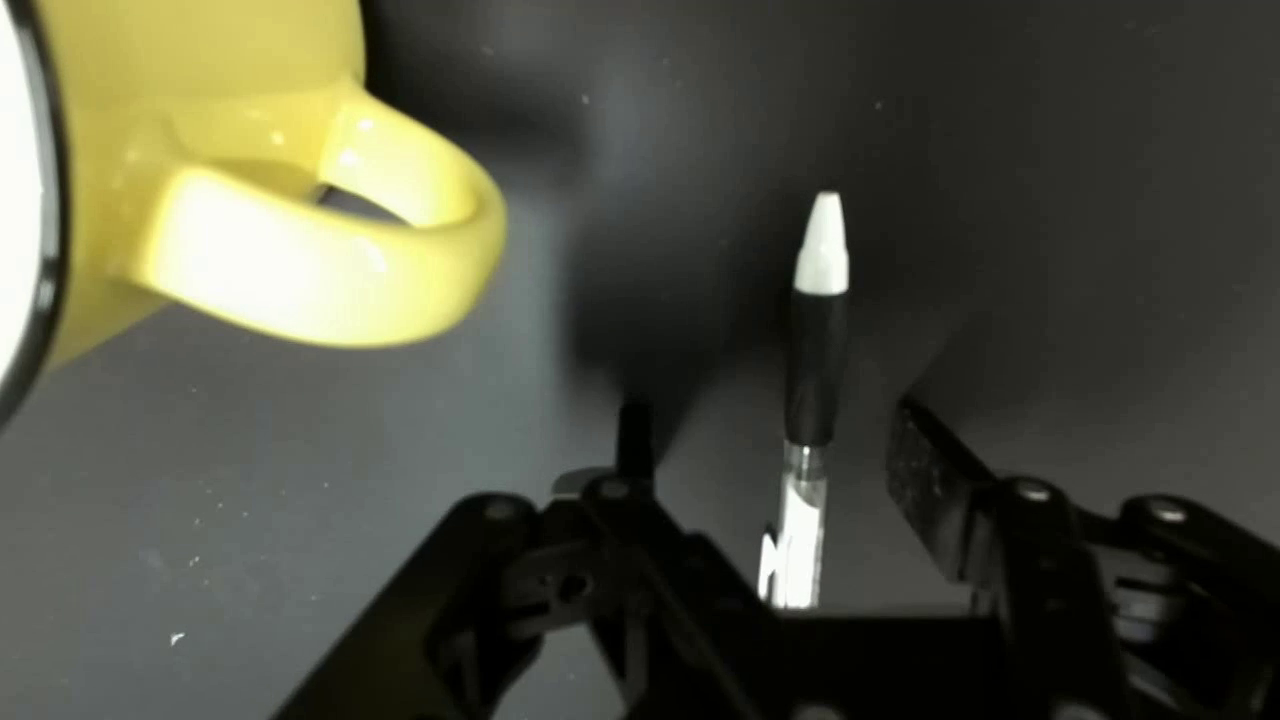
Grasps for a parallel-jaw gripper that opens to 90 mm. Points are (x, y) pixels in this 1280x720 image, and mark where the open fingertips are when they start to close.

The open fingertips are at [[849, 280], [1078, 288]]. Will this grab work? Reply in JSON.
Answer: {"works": false, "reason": "finger_hits_object"}

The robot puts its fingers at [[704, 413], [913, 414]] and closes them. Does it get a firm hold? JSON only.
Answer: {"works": true}

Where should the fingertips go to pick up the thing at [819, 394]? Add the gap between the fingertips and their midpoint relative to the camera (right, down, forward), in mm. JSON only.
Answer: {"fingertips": [[734, 418], [883, 416]], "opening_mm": 33, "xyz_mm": [37, 12, 166]}

